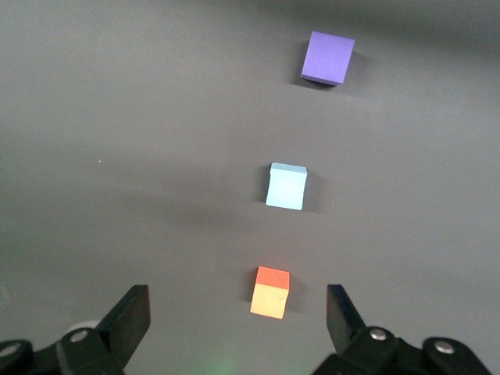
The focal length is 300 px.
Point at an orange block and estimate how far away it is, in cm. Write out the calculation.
Pixel: (271, 289)
Edge pixels: (266, 315), (275, 270)
Span in the image = √((275 - 266)² + (315 - 270)²) = 46 px
Actual span ≈ 8.3 cm
Depth = focal length × actual span / span in the image = 300 × 8.3 / 46 = 54.1 cm
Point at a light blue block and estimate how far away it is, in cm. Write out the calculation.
Pixel: (287, 183)
Edge pixels: (270, 184), (304, 189)
Span in the image = √((304 - 270)² + (189 - 184)²) = 34 px
Actual span ≈ 5.5 cm
Depth = focal length × actual span / span in the image = 300 × 5.5 / 34 = 48.5 cm
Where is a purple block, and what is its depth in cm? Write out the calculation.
Pixel: (329, 54)
Edge pixels: (306, 53), (348, 63)
Span in the image = √((348 - 306)² + (63 - 53)²) = 43 px
Actual span ≈ 6.2 cm
Depth = focal length × actual span / span in the image = 300 × 6.2 / 43 = 43.3 cm
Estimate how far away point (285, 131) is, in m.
0.53
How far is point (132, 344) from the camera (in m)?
0.13
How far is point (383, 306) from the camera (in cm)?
58.6
